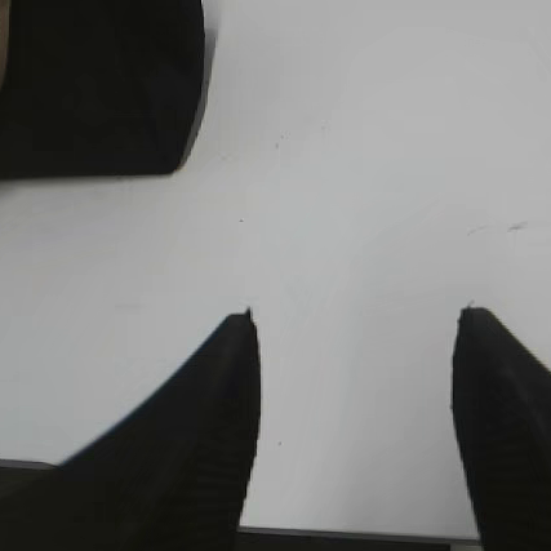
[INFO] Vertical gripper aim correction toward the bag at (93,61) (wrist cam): Up.
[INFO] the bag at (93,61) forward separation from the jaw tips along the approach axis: 24.5 cm.
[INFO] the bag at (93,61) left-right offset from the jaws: Left by 13.4 cm.
